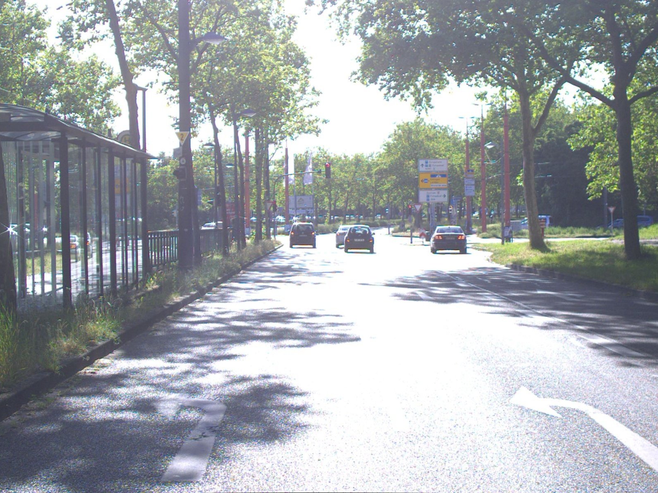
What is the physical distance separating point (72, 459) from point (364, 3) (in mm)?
52593

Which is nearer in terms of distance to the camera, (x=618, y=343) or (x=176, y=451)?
(x=176, y=451)

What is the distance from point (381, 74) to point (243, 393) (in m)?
49.3

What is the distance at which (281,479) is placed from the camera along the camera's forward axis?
8268 millimetres

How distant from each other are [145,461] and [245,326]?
11.2m

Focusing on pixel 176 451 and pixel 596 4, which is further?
pixel 596 4

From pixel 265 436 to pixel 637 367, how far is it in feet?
20.6

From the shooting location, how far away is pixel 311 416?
11.0 metres

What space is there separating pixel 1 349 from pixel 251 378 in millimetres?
3064

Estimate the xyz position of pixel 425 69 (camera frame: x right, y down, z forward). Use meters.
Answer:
(3.82, -7.00, 56.11)

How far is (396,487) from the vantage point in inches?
319

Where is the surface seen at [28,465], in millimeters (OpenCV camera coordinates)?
(-1856, 1346, 8684)

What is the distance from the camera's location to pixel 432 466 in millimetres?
8798

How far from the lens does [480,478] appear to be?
27.5 ft

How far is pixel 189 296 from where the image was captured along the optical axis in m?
25.0

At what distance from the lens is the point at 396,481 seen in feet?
27.3

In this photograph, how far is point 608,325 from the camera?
21.2 m

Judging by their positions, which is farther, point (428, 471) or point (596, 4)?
point (596, 4)

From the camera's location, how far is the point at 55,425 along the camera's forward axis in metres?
10.4

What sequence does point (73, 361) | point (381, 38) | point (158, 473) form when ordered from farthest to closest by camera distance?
point (381, 38) → point (73, 361) → point (158, 473)

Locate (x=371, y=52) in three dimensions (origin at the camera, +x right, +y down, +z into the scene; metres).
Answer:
(1.70, -7.66, 55.86)

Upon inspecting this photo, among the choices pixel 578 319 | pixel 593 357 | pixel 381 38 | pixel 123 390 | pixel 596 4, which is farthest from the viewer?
pixel 381 38

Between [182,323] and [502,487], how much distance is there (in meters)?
12.9
